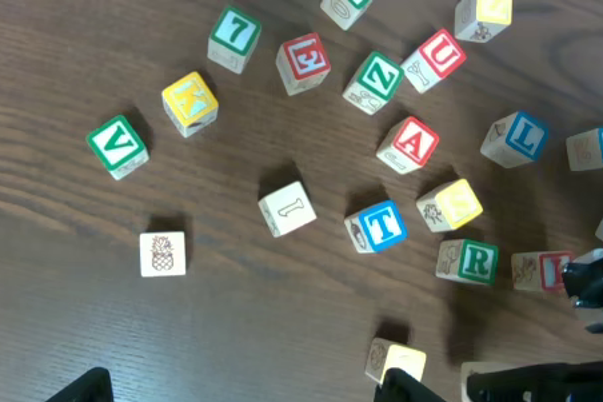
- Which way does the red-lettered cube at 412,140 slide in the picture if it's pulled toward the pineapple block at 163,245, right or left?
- left
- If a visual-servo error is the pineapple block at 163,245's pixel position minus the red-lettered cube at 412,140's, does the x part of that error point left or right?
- left
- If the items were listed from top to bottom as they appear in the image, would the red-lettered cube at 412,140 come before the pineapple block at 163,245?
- yes
